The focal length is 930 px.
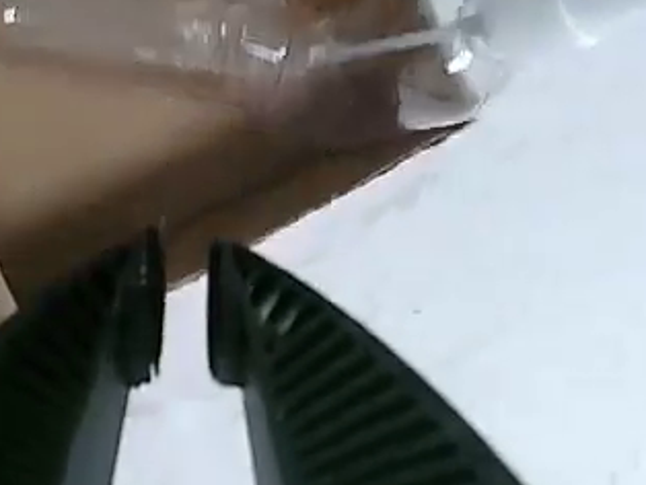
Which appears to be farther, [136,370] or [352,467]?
[136,370]

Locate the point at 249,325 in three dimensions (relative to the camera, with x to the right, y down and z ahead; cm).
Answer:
(-1.0, 1.1, 12.2)

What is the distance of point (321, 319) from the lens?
4.75 inches

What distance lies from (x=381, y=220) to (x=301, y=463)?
223mm

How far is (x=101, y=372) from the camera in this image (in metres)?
0.108

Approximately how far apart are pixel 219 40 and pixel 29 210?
7.8 centimetres

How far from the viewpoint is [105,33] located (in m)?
0.270

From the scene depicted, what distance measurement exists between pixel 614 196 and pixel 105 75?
0.201 m

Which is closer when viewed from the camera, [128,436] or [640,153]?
[128,436]

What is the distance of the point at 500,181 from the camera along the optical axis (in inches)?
13.48

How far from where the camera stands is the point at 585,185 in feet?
1.180

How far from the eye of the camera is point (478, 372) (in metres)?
0.330

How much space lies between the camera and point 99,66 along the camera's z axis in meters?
0.276

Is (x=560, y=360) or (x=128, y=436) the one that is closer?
(x=128, y=436)

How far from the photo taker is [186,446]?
11.06 inches

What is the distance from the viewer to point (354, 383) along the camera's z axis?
10.9cm

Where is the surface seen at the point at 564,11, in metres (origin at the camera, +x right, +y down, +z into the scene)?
(0.049, -0.047, 0.190)

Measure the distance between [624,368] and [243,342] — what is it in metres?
0.269

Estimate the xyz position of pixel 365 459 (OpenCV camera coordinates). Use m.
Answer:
(0.004, 0.022, 0.097)

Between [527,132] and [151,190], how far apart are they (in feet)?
0.488

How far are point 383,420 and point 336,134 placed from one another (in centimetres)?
20.0

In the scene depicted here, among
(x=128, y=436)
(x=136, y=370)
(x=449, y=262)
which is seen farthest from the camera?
(x=449, y=262)

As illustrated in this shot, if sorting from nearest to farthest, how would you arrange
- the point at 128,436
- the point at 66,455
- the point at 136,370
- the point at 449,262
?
the point at 66,455 < the point at 136,370 < the point at 128,436 < the point at 449,262
